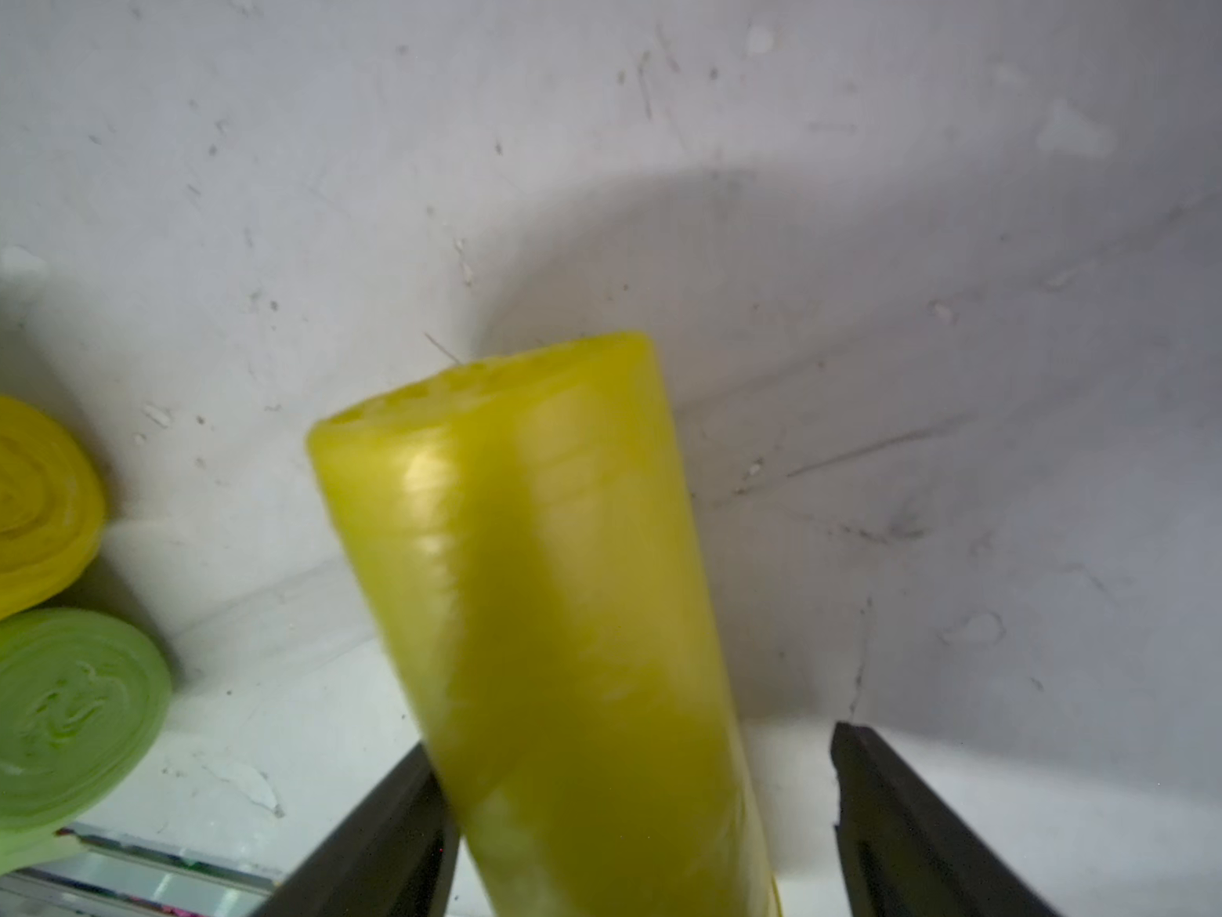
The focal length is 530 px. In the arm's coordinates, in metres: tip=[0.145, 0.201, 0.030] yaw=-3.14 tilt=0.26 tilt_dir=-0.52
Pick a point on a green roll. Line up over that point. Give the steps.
Green roll: pixel (34, 702)
Spot straight below the gripper: (646, 761)
Gap right in the image ≈ -0.135 m
Gap up in the image ≈ -0.007 m, ignoring height (the point only appears above the landing spot because of the viewpoint)
Image right, in the arm's axes = (cos(yaw), sin(yaw)) = (cos(-3.14), sin(-3.14)) = (-1.000, -0.002)
Image up, in the arm's axes = (-sin(yaw), cos(yaw)) = (0.002, -1.000)
Move = gap right * image right + gap up * image up = -0.135 * (-1.000, -0.002) + (-0.007) * (0.002, -1.000) = (0.135, 0.007) m
Goal = tip + move = (0.145, 0.201) + (0.135, 0.007) = (0.280, 0.208) m
Distance to move = sqrt(0.135^2 + 0.007^2) = 0.135 m
Lined up before the move (within 0.02 m)? 0.135 >= 0.02, so no
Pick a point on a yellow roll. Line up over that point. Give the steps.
Yellow roll: pixel (23, 483)
Spot straight below the gripper: (646, 761)
Gap right in the image ≈ -0.131 m
Gap up in the image ≈ 0.038 m
Image right, in the arm's axes = (cos(yaw), sin(yaw)) = (cos(-3.14), sin(-3.14)) = (-1.000, -0.002)
Image up, in the arm's axes = (-sin(yaw), cos(yaw)) = (0.002, -1.000)
Move = gap right * image right + gap up * image up = -0.131 * (-1.000, -0.002) + 0.038 * (0.002, -1.000) = (0.131, -0.038) m
Goal = tip + move = (0.145, 0.201) + (0.131, -0.038) = (0.276, 0.163) m
Distance to move = sqrt(0.131^2 + (-0.038)^2) = 0.136 m
Lined up before the move (within 0.02 m)? 0.136 >= 0.02, so no
